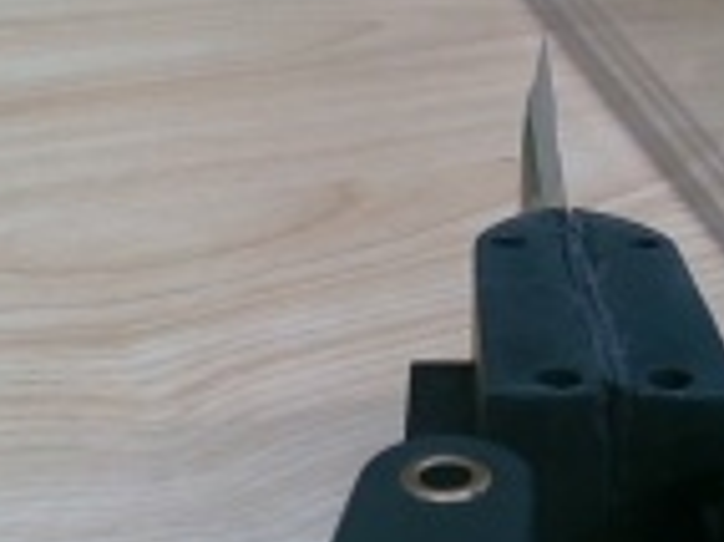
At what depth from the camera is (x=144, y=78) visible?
0.853 ft

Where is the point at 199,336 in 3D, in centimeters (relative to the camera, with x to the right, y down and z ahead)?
(-2.9, 1.2, 20.5)

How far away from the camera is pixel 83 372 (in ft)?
0.649

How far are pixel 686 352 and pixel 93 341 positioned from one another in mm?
138

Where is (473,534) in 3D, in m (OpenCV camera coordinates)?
(0.007, 0.016, 0.067)

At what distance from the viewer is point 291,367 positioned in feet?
0.661

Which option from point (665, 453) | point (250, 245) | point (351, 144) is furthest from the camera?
point (351, 144)

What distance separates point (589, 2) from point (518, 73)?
0.96 inches

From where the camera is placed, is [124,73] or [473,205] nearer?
[473,205]

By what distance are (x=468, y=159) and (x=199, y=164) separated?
5.9cm

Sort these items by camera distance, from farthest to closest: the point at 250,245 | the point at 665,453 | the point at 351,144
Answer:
the point at 351,144 > the point at 250,245 > the point at 665,453

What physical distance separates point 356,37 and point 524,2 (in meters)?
0.051

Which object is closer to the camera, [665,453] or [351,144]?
[665,453]

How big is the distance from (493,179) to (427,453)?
0.171 meters

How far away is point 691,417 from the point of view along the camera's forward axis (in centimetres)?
8.0

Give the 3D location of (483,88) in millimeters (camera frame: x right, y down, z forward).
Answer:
(30, -45, 266)

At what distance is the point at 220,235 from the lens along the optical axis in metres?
0.224

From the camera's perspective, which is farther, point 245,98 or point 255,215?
point 245,98

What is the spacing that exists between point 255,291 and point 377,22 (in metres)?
0.100

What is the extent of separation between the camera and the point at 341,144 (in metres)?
0.247

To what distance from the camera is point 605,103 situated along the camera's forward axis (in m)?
0.265

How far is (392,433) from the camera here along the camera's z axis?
0.629ft

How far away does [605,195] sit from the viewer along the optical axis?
0.241 metres
